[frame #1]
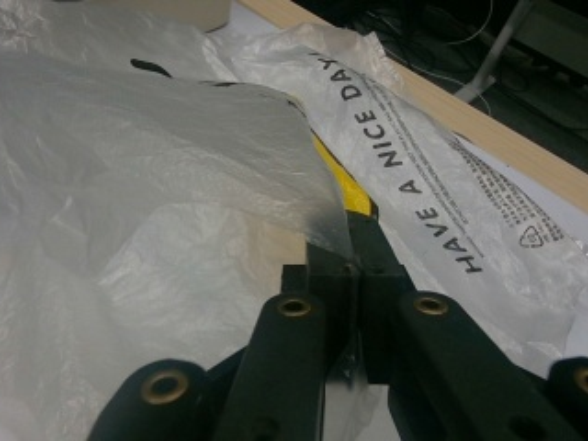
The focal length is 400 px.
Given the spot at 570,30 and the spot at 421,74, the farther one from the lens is the spot at 421,74.
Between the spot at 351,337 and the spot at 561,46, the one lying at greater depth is the spot at 561,46.
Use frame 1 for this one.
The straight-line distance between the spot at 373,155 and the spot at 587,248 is 20 centimeters.
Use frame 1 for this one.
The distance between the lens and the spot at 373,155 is 31 centimeters.
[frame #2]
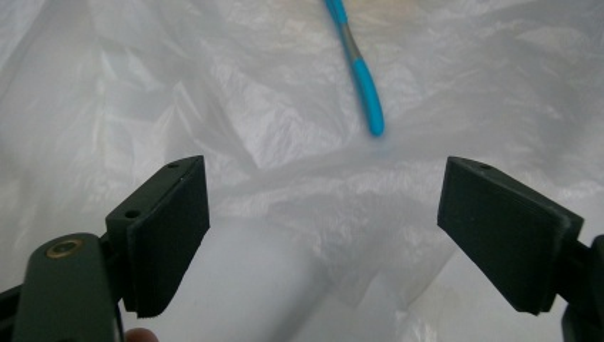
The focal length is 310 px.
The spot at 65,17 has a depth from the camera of 25 centimeters.
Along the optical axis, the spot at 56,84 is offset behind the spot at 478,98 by 5 centimeters.
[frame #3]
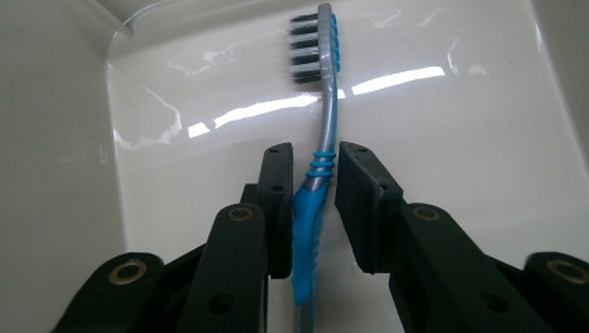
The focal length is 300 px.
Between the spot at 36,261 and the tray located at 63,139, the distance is 4 centimeters.
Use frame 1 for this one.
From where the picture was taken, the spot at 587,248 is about 32 centimeters away.
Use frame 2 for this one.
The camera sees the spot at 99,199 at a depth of 18 centimeters.
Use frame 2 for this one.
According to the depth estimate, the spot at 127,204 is 7 centimeters from the camera.
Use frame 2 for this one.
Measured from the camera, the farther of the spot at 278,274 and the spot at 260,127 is the spot at 260,127.
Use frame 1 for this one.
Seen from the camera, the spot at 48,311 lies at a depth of 24 centimeters.
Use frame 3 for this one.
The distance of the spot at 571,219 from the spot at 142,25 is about 18 centimeters.
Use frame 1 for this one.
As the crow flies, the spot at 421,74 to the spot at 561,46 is 48 centimeters.
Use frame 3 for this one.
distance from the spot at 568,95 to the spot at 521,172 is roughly 3 centimeters
